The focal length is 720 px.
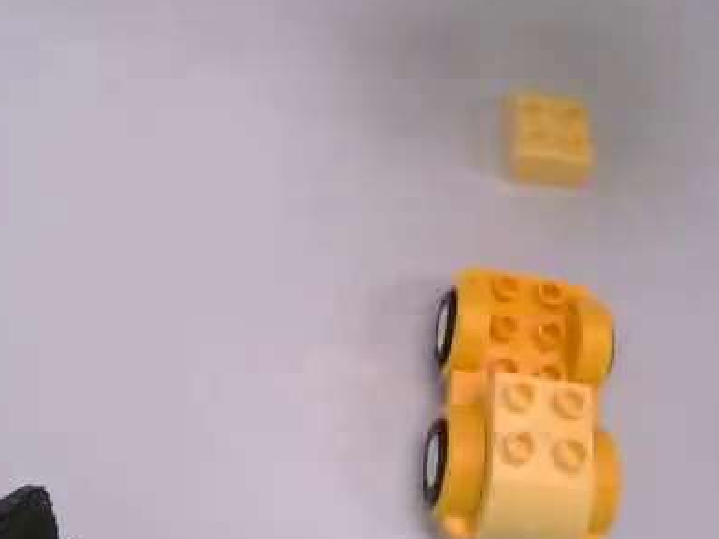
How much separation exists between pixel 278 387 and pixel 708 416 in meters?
0.16

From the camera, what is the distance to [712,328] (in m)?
0.29

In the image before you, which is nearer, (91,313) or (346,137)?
(91,313)

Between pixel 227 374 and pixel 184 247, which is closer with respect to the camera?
pixel 227 374

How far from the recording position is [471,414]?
0.23m

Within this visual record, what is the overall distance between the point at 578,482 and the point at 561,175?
144 millimetres

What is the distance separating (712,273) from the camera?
11.83 inches

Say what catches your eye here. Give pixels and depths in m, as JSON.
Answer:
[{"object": "loose yellow block", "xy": [552, 137], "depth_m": 0.303}, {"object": "pale yellow block", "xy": [543, 458], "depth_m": 0.213}]

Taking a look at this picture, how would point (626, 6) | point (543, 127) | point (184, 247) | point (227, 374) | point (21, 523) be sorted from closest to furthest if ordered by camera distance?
point (21, 523)
point (227, 374)
point (184, 247)
point (543, 127)
point (626, 6)

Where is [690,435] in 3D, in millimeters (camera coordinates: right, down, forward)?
(125, 63, 263)

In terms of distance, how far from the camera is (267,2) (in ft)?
1.14

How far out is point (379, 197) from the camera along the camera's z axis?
0.986 ft

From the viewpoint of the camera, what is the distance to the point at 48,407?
24.6cm

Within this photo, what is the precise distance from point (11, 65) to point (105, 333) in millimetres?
136

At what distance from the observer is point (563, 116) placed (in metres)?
0.31

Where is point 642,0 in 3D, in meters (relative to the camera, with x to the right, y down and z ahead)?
(0.156, -0.148, 0.383)

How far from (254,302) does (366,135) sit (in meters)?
0.09

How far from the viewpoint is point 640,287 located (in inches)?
11.53
